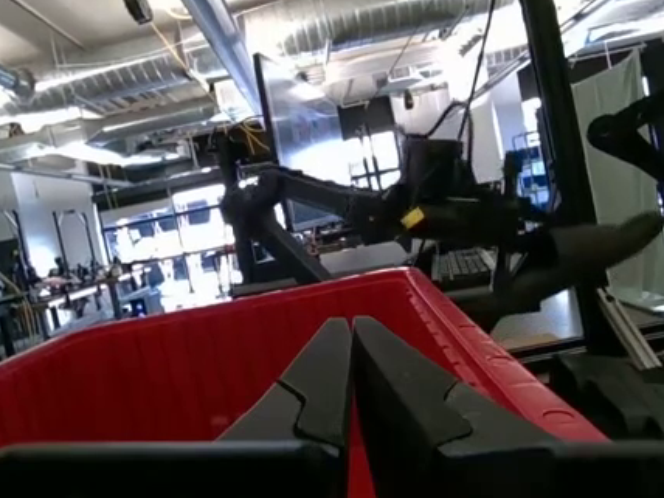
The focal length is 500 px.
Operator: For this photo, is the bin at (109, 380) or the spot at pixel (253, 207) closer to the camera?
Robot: the bin at (109, 380)
